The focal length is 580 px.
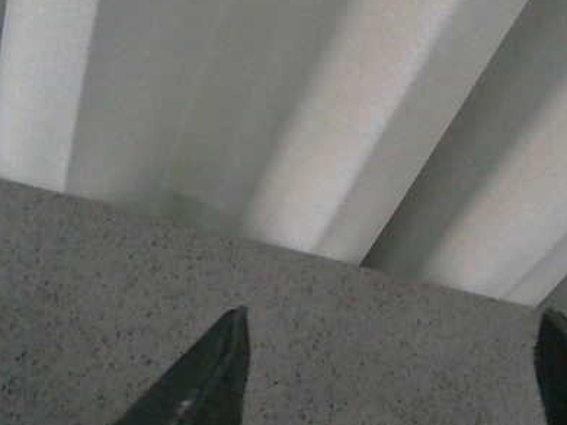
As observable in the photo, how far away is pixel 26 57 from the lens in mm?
283

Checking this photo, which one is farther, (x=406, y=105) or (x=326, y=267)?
(x=326, y=267)

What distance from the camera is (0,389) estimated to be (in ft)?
0.765

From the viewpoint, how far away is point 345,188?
338 mm

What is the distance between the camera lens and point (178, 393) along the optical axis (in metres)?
0.078

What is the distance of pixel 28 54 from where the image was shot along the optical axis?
11.12 inches

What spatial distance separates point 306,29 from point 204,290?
15.5 cm

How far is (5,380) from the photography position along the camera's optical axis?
0.776 feet

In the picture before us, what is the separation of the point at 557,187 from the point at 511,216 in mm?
37

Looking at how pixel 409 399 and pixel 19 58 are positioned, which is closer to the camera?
pixel 19 58

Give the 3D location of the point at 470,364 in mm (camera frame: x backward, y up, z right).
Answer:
(-352, -94, 116)

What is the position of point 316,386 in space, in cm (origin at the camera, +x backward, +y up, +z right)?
(-29.4, -8.8, 1.7)

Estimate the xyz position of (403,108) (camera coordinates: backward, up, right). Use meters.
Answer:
(-0.304, 0.055, 0.064)

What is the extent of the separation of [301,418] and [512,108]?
0.742 ft

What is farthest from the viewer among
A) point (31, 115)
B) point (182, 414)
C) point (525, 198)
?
point (525, 198)

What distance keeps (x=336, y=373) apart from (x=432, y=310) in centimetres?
10.3

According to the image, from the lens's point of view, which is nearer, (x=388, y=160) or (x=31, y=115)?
(x=31, y=115)

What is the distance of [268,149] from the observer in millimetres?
369

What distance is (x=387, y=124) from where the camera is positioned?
1.012 feet

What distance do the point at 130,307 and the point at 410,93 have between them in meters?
0.177

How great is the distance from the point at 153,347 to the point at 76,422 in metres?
0.050

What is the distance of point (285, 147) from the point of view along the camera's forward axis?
35.8 cm

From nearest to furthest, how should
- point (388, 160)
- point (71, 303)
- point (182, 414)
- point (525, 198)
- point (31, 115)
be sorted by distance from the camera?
1. point (182, 414)
2. point (71, 303)
3. point (31, 115)
4. point (388, 160)
5. point (525, 198)
